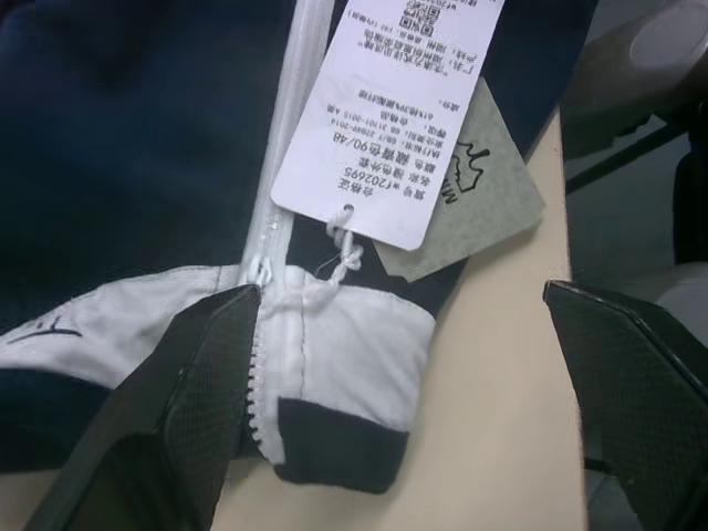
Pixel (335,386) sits 4.9 inches from the camera.
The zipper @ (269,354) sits 5.0 inches from the camera.
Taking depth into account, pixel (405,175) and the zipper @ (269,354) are 2.9 inches apart.
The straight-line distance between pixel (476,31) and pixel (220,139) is 3.9 inches.
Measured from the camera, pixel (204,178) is 5.6 inches away.
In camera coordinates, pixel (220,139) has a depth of 5.8 inches.
